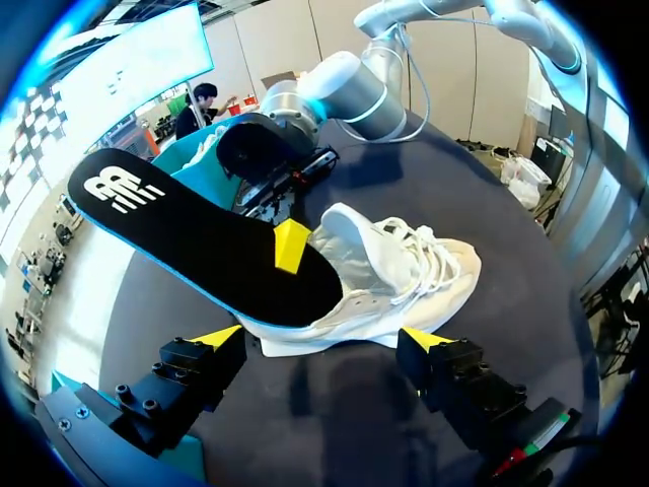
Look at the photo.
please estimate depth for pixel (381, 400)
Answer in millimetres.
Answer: 181 mm
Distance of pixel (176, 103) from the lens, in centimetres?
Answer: 424.2 cm
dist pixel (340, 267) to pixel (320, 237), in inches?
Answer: 1.5 in
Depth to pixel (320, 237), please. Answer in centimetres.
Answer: 20.8 cm
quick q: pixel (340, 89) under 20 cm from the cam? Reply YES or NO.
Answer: NO
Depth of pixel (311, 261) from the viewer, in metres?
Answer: 0.195 m
